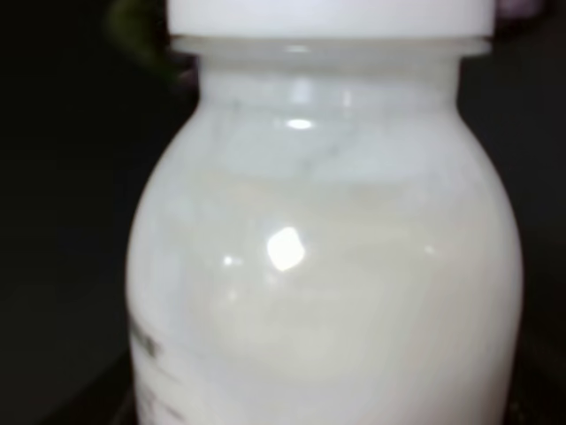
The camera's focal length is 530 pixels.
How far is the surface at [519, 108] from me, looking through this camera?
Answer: 35.9 centimetres
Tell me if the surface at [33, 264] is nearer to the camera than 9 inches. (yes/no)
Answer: no
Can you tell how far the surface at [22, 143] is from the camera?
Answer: 31.9 centimetres
